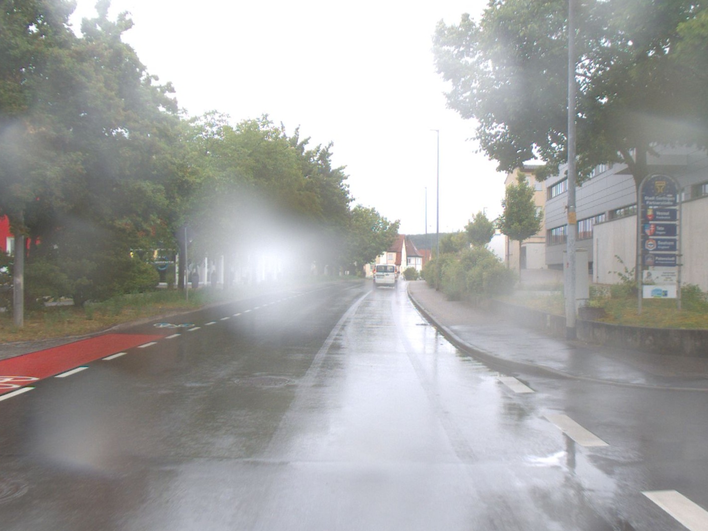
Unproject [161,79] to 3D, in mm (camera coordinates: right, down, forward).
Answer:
(-4872, -4498, 20377)

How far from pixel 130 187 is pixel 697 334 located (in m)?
13.5

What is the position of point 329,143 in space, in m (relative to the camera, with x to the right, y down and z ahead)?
(-1.88, -9.11, 62.51)

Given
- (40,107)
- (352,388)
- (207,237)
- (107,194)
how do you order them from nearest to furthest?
(352,388)
(40,107)
(107,194)
(207,237)

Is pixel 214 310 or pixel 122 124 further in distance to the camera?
pixel 214 310

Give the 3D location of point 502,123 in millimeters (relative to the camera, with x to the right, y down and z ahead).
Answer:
(3276, -2993, 17559)

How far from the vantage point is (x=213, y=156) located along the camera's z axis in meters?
32.1

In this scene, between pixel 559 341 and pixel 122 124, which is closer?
pixel 559 341

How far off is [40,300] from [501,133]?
11.5 m

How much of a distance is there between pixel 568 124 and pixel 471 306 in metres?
13.1

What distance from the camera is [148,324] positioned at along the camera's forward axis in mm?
20233

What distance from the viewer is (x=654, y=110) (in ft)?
57.3

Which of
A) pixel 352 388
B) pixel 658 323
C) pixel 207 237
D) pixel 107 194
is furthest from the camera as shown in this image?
pixel 207 237

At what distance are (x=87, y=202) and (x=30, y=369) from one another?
8222mm

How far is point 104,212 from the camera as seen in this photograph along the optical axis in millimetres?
19368

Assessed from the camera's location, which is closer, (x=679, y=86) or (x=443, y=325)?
(x=679, y=86)

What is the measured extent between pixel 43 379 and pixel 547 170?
1330 cm

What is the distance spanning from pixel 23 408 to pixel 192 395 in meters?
8.13

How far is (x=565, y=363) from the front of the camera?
39.3 ft

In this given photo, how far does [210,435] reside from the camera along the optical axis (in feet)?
24.0

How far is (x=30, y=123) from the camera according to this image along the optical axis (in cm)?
1484

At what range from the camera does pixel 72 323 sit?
717 inches

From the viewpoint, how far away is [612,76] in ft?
53.3
